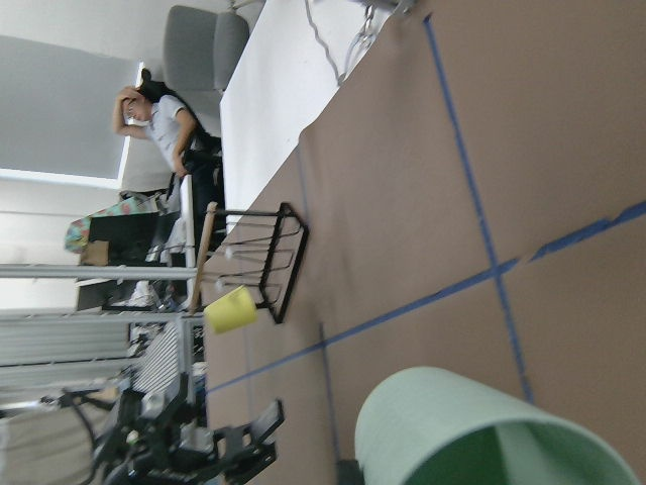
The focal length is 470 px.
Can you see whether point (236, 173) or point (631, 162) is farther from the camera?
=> point (236, 173)
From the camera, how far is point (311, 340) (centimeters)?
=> 86.2
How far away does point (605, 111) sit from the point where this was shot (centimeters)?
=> 39.7
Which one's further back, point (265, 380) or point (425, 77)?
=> point (265, 380)
